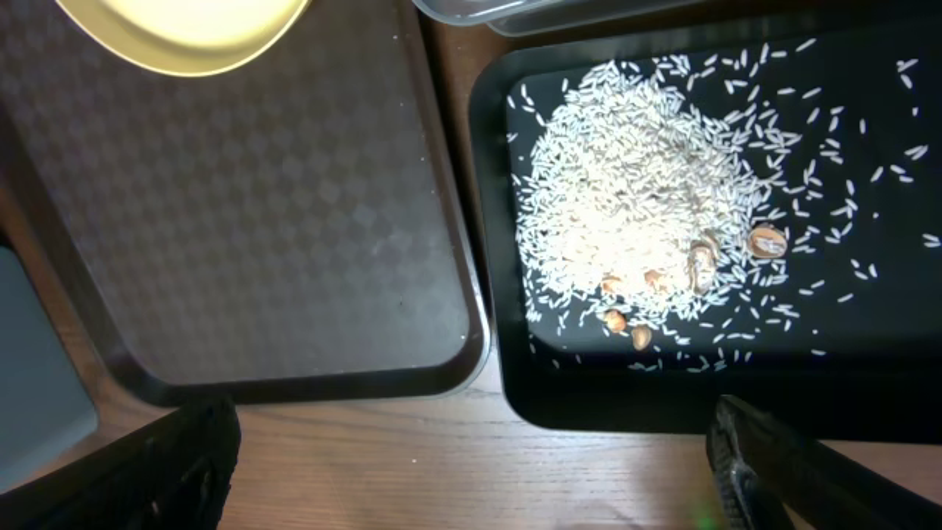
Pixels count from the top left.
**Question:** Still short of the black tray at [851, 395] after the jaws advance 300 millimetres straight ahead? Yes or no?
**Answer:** No

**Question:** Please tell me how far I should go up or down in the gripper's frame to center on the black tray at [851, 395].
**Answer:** Shift 90 millimetres down.

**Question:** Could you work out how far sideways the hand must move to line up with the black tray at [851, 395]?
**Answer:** Something like 195 millimetres to the right.

